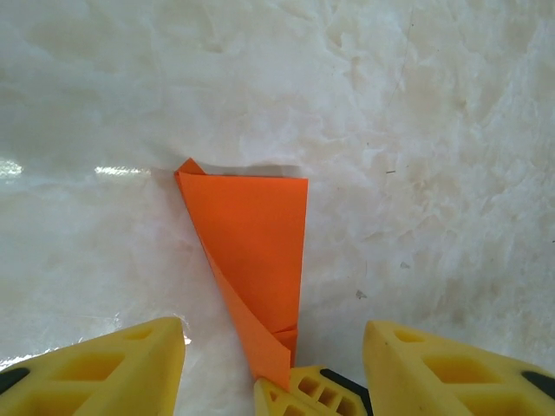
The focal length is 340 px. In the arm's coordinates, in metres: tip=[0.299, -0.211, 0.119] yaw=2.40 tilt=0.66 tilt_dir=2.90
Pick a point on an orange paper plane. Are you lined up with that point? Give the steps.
Orange paper plane: pixel (256, 260)
Spot straight below the gripper: (161, 250)
Error right in the picture: about 0.051 m
Error up in the picture: about -0.011 m
Picture right, in the arm's axes = (cos(yaw), sin(yaw)) = (cos(2.40), sin(2.40)) = (-0.737, 0.675)
Picture up, in the arm's axes = (-sin(yaw), cos(yaw)) = (-0.675, -0.737)
Move = error right * picture right + error up * picture up = 0.051 * (-0.737, 0.675) + (-0.011) * (-0.675, -0.737) = (-0.030, 0.043) m
Goal = tip + move = (0.299, -0.211) + (-0.030, 0.043) = (0.269, -0.168) m
Distance to move = sqrt((-0.030)^2 + 0.043^2) = 0.052 m
Lined up (within 0.02 m)? 0.052 >= 0.02, so no
